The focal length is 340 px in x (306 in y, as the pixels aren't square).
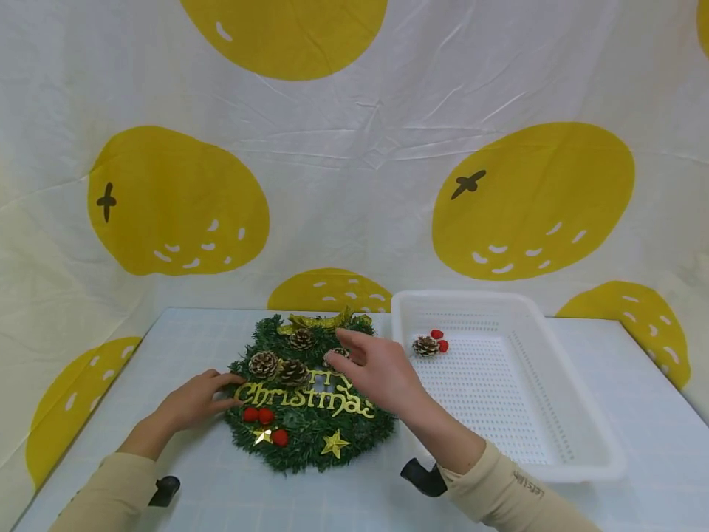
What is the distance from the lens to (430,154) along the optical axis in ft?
1.753

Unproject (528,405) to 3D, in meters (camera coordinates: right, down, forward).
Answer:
(0.287, 0.256, 0.574)

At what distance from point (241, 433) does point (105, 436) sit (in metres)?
0.208

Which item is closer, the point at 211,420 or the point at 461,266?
the point at 211,420

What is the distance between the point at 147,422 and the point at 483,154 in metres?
0.632

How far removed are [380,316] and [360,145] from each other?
41.1 centimetres

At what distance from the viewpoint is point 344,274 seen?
0.704 meters

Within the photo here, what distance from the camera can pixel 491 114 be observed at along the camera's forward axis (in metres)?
0.495

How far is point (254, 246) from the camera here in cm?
66.5

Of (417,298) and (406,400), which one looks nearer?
(406,400)

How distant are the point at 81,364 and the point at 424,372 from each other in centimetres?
57.4

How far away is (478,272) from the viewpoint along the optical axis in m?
0.681

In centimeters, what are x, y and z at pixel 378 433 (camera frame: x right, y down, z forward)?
(3.6, 28.1, 51.8)

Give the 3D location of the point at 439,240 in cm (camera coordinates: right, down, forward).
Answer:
(15.7, -5.2, 63.7)

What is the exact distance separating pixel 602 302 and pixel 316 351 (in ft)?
1.973

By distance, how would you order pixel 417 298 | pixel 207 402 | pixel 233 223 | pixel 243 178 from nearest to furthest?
pixel 207 402 < pixel 243 178 < pixel 233 223 < pixel 417 298

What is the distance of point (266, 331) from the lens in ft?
2.166

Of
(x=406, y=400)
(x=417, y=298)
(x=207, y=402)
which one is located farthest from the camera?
(x=417, y=298)

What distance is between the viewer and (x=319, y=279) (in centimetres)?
71.5

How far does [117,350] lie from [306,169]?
1.599 feet

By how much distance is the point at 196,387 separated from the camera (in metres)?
0.519

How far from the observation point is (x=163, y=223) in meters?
0.614

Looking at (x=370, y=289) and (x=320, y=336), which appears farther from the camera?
(x=370, y=289)
